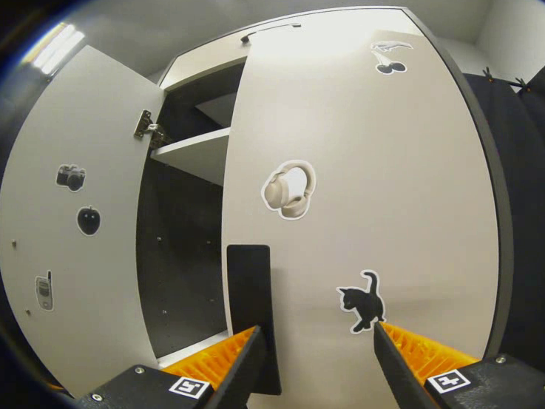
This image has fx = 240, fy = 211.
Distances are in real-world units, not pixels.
Operator: So how far is the point at <394, 355> from the point at <502, 190>?
Robot: 196 mm
Operator: depth from camera for the point at <131, 297>
Robot: The depth is 314 mm.
Operator: Of the point at <140, 180> and the point at <447, 177>, is the latter farther from the camera? Return a boolean.
Robot: False
Operator: Tell me how far into the scene the point at <394, 355> sits, measured from the camera.
Robot: About 86 mm.
Operator: camera to the point at <160, 200> distance pls
Robot: Roughly 421 mm from the viewpoint.
Operator: Is the point at <249, 91> nearer to the camera than the point at <502, 190>, or the other way round?
Robot: The point at <502, 190>, it seems.
